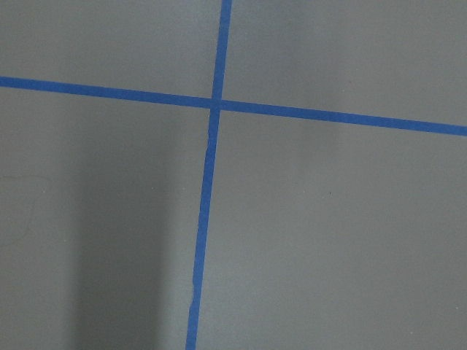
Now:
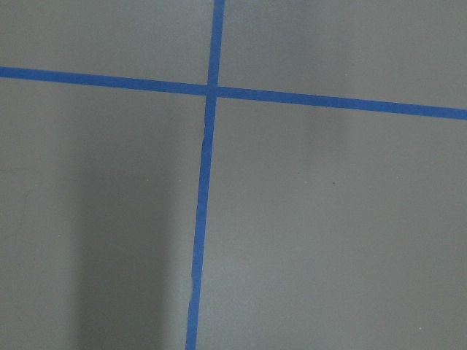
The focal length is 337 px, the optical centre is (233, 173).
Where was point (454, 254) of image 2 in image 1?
[443, 262]
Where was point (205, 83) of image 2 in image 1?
[209, 97]
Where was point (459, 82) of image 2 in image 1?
[448, 100]
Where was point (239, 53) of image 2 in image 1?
[242, 69]
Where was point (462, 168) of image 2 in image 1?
[451, 181]
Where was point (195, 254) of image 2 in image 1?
[196, 259]
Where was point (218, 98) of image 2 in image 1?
[222, 111]
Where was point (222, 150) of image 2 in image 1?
[224, 160]
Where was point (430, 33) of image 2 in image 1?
[421, 53]
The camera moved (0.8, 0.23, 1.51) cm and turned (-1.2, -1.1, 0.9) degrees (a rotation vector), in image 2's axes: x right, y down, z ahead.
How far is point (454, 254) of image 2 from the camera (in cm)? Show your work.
Match in image 1: (443, 262)
Lens distortion: small
With the camera's turn undone = (443, 262) rotated by (1.2, 1.1, -0.9) degrees = (452, 252)
Shift in x = 452 - 454 = -2 px, too small to triangulate
Depth by eye ≈ 33.3 cm
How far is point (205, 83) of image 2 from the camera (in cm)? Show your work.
Match in image 1: (209, 97)
Lens distortion: small
With the camera's turn undone = (209, 97) rotated by (1.2, 1.1, -0.9) degrees = (214, 90)
Shift in x = 214 - 205 = 9 px, too small to triangulate
Depth by eye ≈ 31.9 cm
